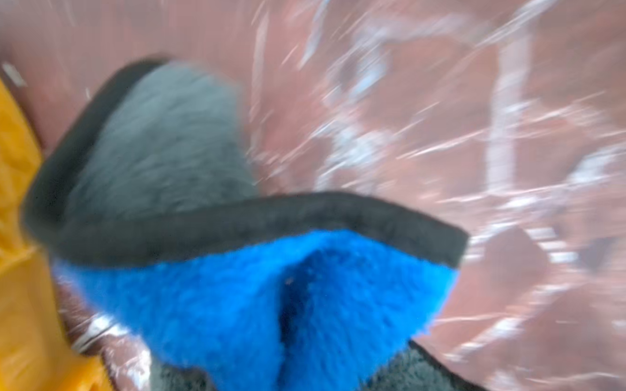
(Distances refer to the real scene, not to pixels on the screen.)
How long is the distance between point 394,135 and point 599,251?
14.3cm

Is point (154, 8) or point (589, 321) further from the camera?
point (589, 321)

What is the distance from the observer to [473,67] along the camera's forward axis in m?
0.186

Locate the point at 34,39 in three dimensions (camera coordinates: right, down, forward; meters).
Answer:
(-0.133, -0.070, 0.126)

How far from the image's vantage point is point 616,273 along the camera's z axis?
0.226m

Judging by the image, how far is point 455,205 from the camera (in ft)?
0.637

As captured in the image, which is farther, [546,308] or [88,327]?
[546,308]

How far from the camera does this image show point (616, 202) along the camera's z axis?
0.220m

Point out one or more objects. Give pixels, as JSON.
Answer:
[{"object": "cloth", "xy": [303, 305]}]

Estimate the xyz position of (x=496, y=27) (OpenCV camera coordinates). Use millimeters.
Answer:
(98, -86, 186)

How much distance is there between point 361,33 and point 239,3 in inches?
2.56

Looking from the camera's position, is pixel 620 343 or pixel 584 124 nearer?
pixel 584 124

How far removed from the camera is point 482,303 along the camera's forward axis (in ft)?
0.678

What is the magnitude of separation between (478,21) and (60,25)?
0.216 metres

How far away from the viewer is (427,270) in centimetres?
6.7

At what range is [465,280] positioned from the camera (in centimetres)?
20.2

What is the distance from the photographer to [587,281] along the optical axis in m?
0.222

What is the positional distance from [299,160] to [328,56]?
0.172 feet
